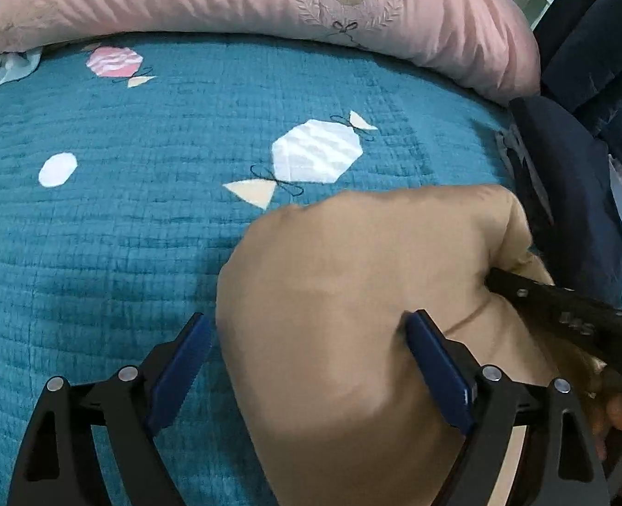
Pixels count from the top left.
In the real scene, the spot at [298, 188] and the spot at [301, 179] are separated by 10 mm, point to point.
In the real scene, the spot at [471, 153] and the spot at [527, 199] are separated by 100 mm, point to point.
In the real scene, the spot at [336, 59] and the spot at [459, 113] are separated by 205 mm, point to point.
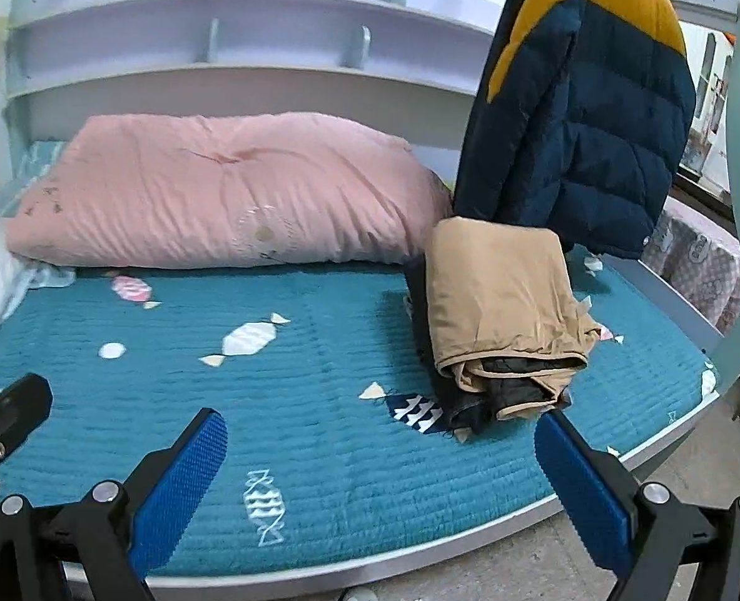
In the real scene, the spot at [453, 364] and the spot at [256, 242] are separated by 435 mm, point to point.
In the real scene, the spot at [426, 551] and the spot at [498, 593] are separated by 481 mm, point to point.
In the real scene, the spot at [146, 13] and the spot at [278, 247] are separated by 936 mm, point to point.
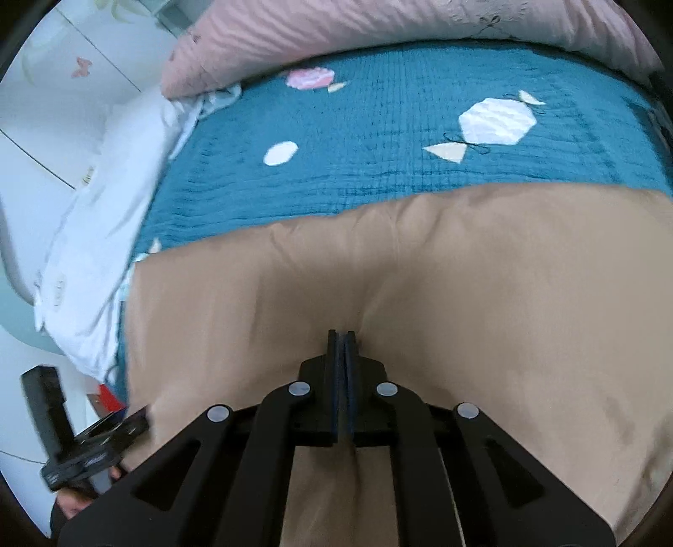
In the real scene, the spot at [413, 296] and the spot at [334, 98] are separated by 281 mm, point to point.
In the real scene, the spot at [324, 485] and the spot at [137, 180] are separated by 515 mm, point to point.
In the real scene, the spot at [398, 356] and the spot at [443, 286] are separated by 42 mm, point to point.
